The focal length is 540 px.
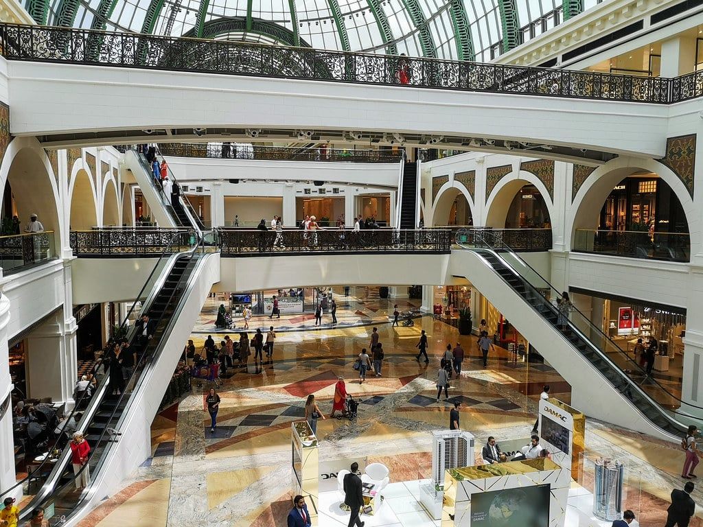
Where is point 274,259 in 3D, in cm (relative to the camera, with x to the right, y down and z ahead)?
(-229, -11, 1614)

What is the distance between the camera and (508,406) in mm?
14266

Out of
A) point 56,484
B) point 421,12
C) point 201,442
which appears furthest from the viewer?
point 421,12

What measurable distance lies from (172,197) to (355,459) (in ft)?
45.5

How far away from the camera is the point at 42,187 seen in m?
12.7

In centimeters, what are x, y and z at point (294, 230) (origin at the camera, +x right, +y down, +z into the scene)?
(-173, -100, 1647)

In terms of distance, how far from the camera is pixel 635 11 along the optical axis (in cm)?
1420

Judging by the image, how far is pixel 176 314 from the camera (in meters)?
11.5

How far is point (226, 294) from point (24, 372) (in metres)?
18.1

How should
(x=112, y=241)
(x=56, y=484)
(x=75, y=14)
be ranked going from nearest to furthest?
(x=56, y=484) → (x=112, y=241) → (x=75, y=14)

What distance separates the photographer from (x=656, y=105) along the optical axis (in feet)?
44.3

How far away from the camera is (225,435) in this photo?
12453 mm

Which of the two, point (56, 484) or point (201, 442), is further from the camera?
point (201, 442)

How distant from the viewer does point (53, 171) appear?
12.8 meters

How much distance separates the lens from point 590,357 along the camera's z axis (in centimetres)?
1316

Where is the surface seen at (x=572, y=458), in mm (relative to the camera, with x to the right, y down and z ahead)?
(3863, 3406, 9438)

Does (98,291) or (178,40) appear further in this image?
(98,291)

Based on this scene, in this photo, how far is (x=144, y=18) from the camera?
25.7 m

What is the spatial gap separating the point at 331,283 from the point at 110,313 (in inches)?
457

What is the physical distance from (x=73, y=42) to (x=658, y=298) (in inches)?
577

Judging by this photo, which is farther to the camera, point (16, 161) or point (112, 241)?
point (112, 241)

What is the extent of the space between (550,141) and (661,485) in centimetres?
786

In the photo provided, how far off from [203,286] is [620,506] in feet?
32.5
